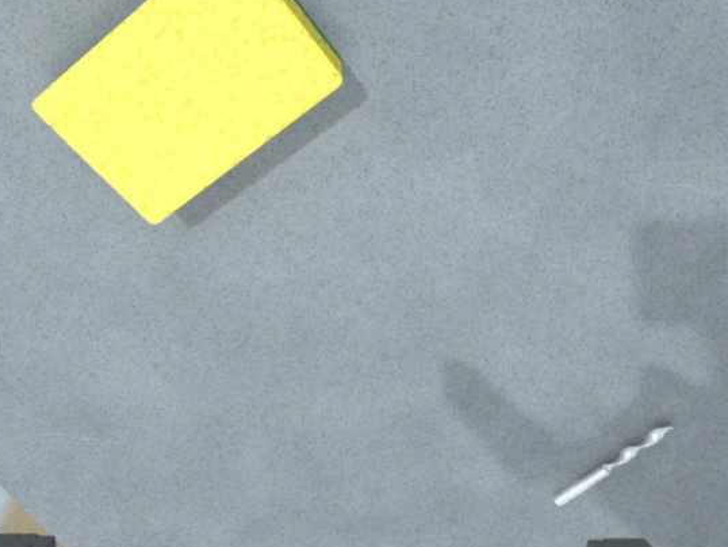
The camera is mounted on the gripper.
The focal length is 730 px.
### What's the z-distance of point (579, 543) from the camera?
About 49.5 cm.

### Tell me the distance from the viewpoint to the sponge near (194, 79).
About 29.1 cm.

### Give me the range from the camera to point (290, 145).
About 34.0 cm.

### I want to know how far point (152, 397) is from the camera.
About 41.5 cm.

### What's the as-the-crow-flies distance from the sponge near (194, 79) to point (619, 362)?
About 27.6 cm.

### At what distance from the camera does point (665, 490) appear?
About 47.1 cm.

